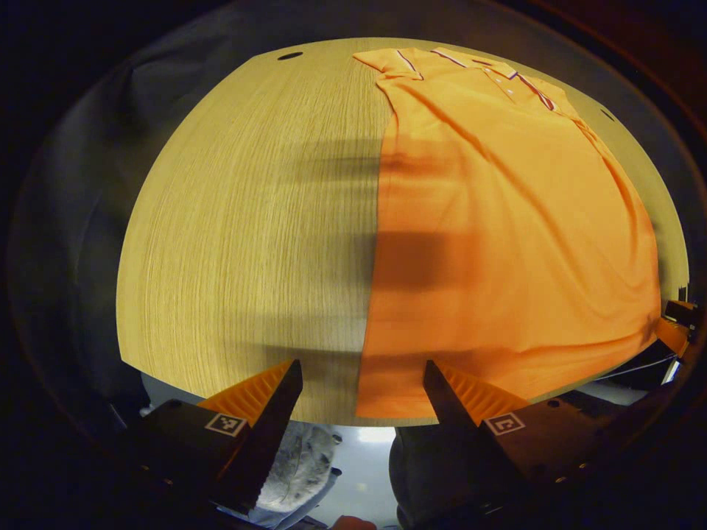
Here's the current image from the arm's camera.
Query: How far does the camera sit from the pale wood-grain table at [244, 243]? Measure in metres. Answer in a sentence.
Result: The pale wood-grain table at [244, 243] has a depth from the camera of 0.160 metres.
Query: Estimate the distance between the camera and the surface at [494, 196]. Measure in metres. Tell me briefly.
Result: The surface at [494, 196] sits 0.149 metres from the camera.
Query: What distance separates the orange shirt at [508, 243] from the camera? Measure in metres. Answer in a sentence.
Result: From the viewpoint of this photo, the orange shirt at [508, 243] is 0.140 metres away.
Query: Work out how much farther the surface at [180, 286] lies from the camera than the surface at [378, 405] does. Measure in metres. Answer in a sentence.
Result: Measured from the camera, the surface at [180, 286] sits behind the surface at [378, 405] by 0.027 metres.
